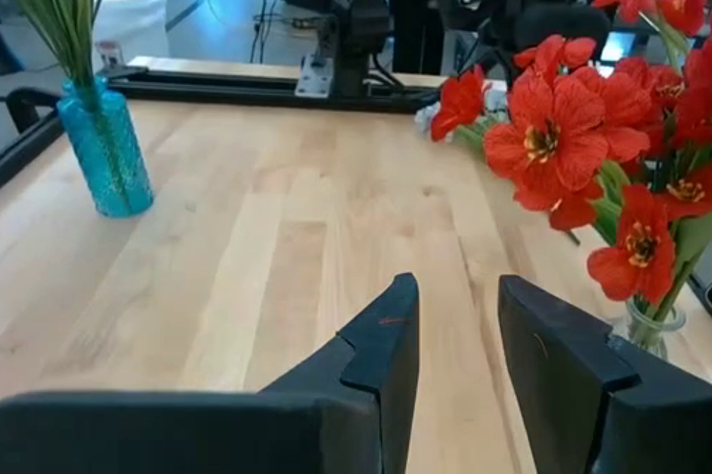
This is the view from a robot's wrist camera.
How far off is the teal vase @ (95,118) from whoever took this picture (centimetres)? 42.1
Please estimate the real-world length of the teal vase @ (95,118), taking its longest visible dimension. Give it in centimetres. 13.1
